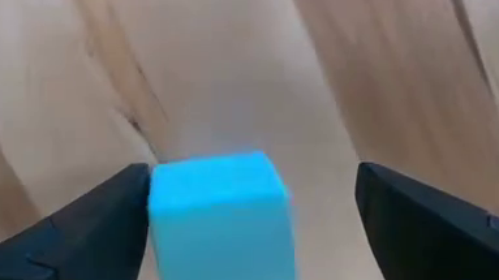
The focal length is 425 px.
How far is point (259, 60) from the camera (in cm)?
11.6
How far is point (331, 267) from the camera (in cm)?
13.0
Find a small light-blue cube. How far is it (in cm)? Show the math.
Location: (222, 231)
Edges: (152, 245), (292, 224)
Size in the image = √((292 − 152)² + (245 − 224)²) = 142 px
True size ≈ 3.1 cm
Depth = focal length × true size / size in the image = 425 × 3.1 / 142 = 9.3 cm
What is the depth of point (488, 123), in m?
0.125
